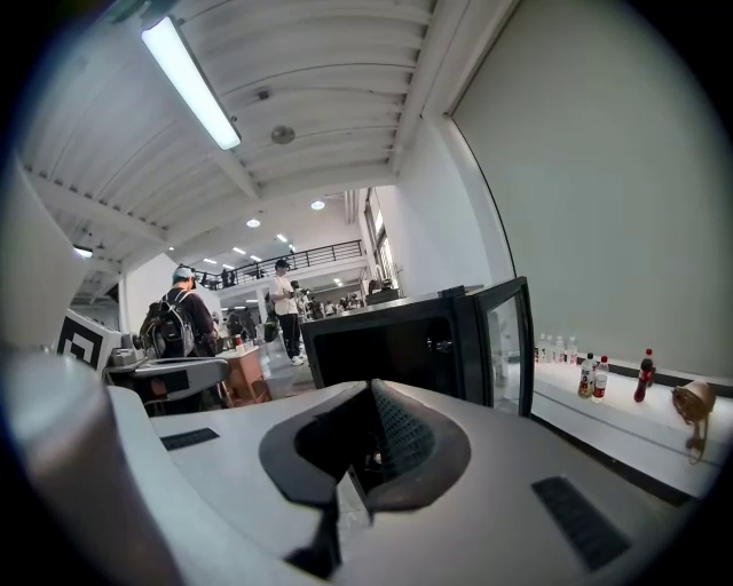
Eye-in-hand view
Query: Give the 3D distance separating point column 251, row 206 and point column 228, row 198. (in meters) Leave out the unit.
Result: 0.49
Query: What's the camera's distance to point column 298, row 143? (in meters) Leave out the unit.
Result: 1.61
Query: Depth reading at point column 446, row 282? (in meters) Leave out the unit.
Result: 1.82
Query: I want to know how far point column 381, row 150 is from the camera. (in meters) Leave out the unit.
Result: 2.05
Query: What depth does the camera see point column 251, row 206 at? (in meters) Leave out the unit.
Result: 2.13
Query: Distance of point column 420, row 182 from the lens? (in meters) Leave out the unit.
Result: 1.80
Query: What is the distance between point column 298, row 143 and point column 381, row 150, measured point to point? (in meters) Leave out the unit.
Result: 1.15
